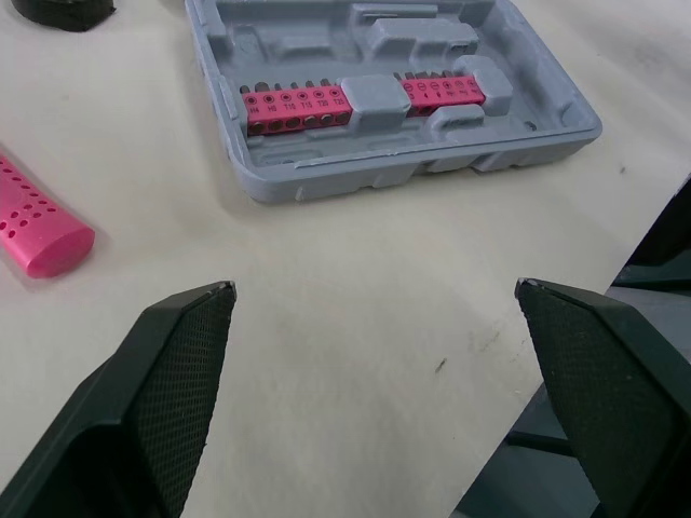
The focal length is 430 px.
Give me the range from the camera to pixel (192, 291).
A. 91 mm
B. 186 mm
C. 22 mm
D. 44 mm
A. 91 mm
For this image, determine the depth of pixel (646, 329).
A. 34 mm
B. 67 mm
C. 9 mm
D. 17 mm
B. 67 mm
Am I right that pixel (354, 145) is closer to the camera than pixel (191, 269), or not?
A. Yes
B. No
B. No
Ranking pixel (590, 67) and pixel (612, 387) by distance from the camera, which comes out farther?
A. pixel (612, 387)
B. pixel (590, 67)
B. pixel (590, 67)
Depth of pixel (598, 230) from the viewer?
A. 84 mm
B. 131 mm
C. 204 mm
C. 204 mm
